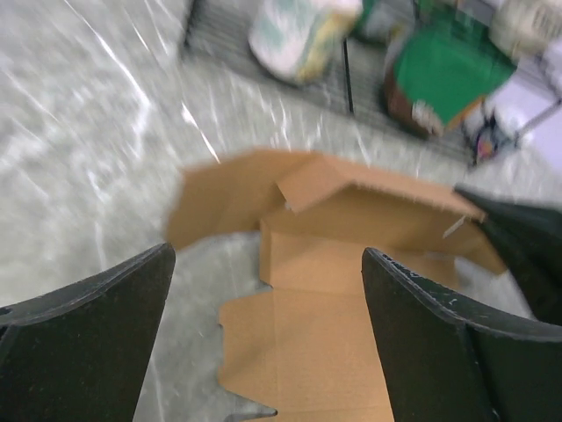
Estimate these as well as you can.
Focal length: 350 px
**Question:** Which way, and how far, should the hand shift sideways to be centered on the brown cardboard paper box located at (301,356) (millimetres)? Use signs: + is right.
**Answer:** 23

**Question:** what depth is the brown cardboard paper box located at (301,356) at
(in millimetres)
**Answer:** 270

